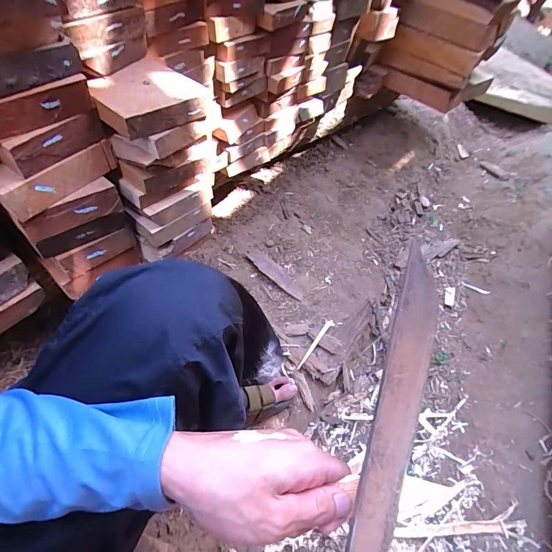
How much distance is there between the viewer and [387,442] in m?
0.248

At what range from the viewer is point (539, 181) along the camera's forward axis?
1286 millimetres

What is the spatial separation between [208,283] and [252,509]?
0.164 metres

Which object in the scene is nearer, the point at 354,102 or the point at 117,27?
the point at 117,27

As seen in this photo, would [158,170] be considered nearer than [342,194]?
Yes

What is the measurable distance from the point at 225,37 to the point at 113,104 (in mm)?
286

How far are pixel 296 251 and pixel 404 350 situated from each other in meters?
0.735

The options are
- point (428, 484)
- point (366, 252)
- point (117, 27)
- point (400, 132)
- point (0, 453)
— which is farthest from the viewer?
point (400, 132)

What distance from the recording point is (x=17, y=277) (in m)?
0.490

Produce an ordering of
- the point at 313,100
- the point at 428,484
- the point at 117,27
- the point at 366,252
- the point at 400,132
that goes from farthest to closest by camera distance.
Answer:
1. the point at 400,132
2. the point at 366,252
3. the point at 313,100
4. the point at 428,484
5. the point at 117,27

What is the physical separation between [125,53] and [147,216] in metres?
0.220

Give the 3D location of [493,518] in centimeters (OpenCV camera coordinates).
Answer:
(39.8, 44.2, 63.7)

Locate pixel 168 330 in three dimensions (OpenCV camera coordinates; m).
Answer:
(-0.079, 0.040, 0.259)

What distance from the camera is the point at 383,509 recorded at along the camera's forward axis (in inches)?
9.43

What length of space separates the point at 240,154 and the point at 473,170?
111.7cm

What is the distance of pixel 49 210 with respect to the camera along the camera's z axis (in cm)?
44.1

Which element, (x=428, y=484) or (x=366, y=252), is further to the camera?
(x=366, y=252)

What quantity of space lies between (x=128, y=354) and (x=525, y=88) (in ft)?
6.640

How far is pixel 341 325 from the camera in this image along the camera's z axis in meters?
0.838

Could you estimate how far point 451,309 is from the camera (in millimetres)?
1017

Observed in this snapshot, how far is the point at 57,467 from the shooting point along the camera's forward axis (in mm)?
232

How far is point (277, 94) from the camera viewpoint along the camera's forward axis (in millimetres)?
767

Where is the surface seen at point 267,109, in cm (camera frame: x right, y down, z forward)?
(-2.0, -37.7, 79.3)
